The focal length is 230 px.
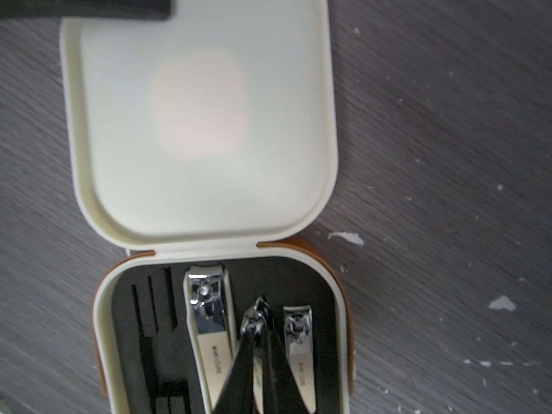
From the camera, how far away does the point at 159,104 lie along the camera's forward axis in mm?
96

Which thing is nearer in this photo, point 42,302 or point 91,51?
point 91,51

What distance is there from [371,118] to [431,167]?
32mm

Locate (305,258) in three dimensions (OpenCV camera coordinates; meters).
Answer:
(0.011, 0.018, 0.089)

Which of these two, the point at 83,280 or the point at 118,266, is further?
the point at 83,280

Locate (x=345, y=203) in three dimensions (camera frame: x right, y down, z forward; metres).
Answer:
(0.030, -0.001, 0.103)

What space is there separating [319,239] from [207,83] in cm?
7.8

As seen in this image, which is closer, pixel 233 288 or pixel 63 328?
pixel 233 288

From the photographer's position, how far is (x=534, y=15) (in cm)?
9.2

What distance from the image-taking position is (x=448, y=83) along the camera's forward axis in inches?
3.77

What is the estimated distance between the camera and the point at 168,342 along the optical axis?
0.322 ft

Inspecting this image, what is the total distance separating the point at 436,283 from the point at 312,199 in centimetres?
6.8

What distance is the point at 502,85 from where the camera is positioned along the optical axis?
9.5cm

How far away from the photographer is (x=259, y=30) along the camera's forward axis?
0.092 metres

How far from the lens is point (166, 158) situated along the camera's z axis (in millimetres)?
98

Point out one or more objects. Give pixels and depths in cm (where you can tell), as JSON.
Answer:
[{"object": "large clipper", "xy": [209, 314], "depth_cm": 9.1}, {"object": "small metal clipper", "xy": [257, 376]}, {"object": "black insert", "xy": [145, 340], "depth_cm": 9.9}]

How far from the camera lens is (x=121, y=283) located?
0.094 meters

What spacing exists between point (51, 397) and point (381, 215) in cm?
19.8
